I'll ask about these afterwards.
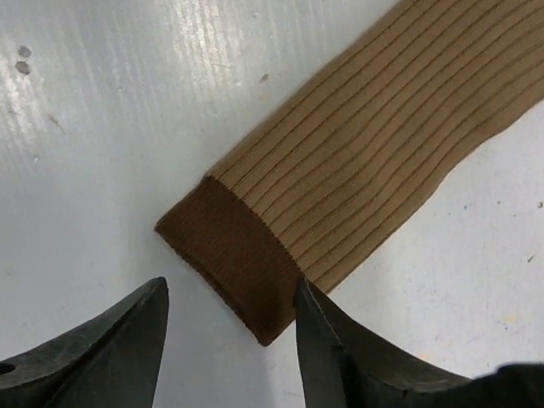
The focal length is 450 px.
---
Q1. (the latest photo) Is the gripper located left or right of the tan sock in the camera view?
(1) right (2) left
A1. (2) left

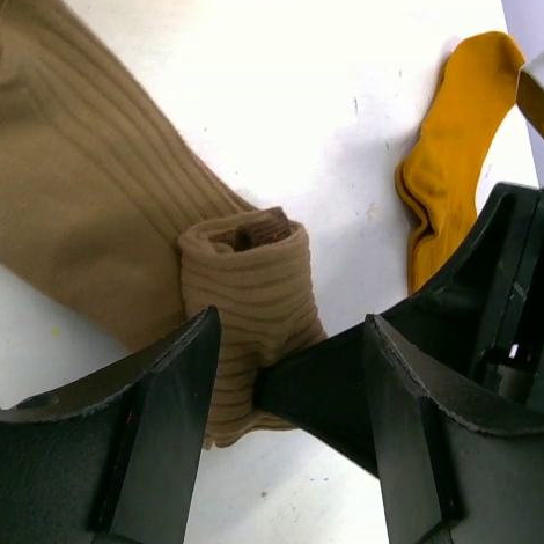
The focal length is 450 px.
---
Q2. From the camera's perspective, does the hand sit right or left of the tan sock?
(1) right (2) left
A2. (1) right

